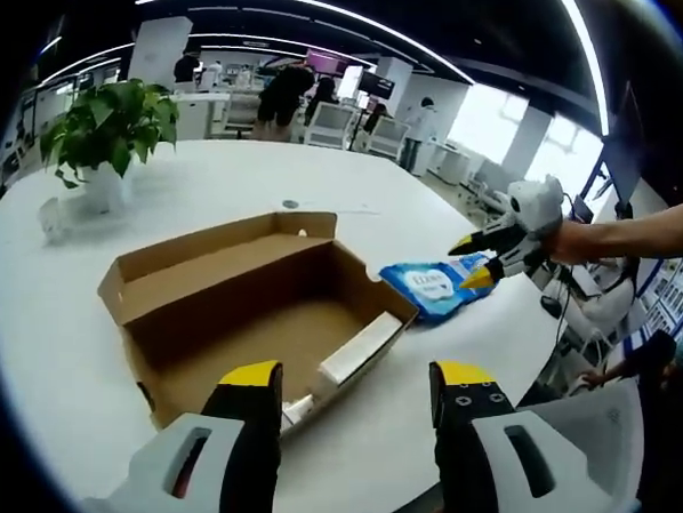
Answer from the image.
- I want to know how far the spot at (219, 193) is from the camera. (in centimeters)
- Around 52.1 cm.
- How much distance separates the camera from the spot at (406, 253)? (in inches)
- Roughly 20.9 in.
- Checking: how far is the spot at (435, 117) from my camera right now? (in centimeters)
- Roughly 320.5 cm.
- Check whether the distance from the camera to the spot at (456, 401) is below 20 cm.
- Yes.
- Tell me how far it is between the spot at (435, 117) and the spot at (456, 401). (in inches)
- Looks like 163.4 in.
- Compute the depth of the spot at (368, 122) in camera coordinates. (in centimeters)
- 299.6 cm.
